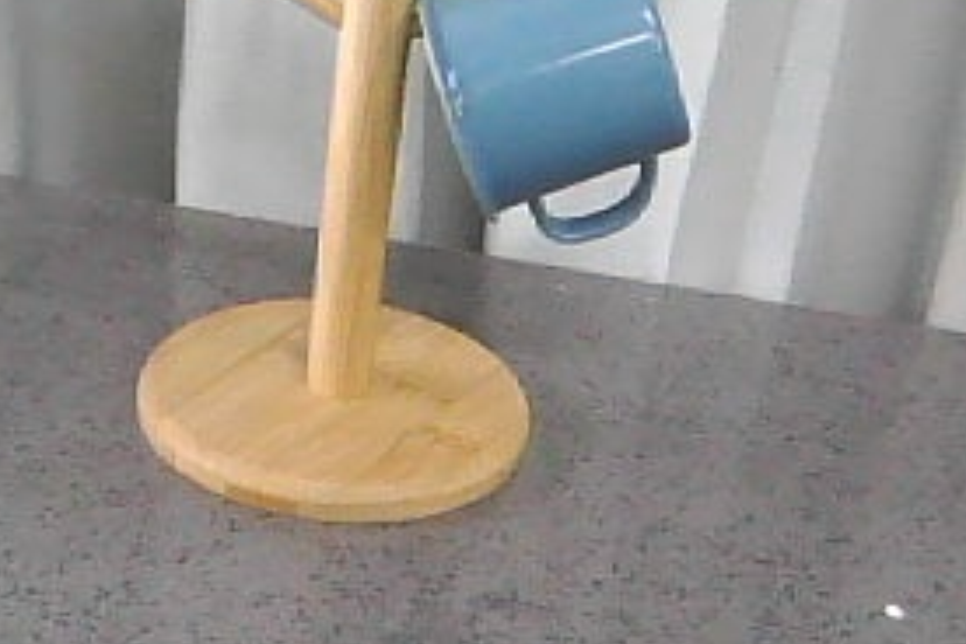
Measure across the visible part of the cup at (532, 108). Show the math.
Real size ≈ 6.7 cm
Edge pixels: (454, 130), (673, 70)
Size in the image = √((673 − 454)² + (130 − 70)²) = 227 px
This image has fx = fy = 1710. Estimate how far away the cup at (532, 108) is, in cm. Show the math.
Distance = focal length × real size / size in the image = 1710 × 6.7 / 227 = 50.5 cm
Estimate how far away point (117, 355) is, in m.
0.59
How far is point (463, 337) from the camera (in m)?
0.61
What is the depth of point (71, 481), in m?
0.53
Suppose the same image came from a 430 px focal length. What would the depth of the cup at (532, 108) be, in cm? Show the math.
Distance = focal length × real size / size in the image = 430 × 6.7 / 227 = 12.7 cm
